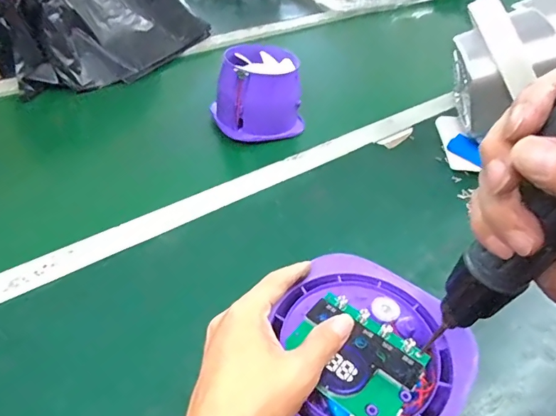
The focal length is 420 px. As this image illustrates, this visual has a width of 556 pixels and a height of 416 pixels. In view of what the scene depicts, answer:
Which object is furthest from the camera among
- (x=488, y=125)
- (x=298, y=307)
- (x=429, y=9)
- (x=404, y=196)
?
(x=429, y=9)

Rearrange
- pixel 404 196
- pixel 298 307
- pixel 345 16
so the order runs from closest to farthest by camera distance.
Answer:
pixel 298 307 → pixel 404 196 → pixel 345 16

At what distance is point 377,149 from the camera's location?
0.617 meters

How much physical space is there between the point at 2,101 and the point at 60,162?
0.129 meters

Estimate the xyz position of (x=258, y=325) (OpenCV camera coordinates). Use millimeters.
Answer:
(-12, 73, 264)

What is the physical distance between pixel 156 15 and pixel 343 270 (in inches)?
28.99

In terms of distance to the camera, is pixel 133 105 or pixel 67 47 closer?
pixel 67 47

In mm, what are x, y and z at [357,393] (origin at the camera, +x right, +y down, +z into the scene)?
(50, 116, 265)

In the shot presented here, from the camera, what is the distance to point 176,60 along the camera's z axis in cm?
81.2

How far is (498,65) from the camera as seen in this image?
0.490 metres

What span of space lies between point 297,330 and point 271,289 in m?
0.037

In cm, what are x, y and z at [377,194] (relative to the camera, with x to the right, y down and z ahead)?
(13.9, -1.8, 59.1)

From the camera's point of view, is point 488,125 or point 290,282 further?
point 488,125

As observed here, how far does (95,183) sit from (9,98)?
7.65 inches

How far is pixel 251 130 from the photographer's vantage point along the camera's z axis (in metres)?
0.629

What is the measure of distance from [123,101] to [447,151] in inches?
22.03

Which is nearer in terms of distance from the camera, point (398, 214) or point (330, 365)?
point (330, 365)

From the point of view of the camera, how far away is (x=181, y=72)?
2.695 feet

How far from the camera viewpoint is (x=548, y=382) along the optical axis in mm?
371

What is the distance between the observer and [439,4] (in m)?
1.125

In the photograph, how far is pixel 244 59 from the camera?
649mm

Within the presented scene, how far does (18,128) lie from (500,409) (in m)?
0.789

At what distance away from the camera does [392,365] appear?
27.7 cm
